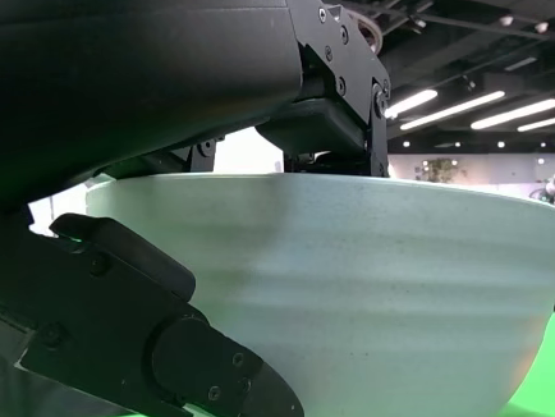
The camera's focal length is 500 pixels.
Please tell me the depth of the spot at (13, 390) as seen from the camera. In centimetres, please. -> 79.3 centimetres
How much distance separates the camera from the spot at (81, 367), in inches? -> 2.8 inches
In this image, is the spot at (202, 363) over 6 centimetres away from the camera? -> yes
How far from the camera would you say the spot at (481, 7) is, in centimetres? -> 505.5 centimetres
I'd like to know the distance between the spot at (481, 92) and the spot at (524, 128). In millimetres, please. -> 763 millimetres
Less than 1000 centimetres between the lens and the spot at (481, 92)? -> yes
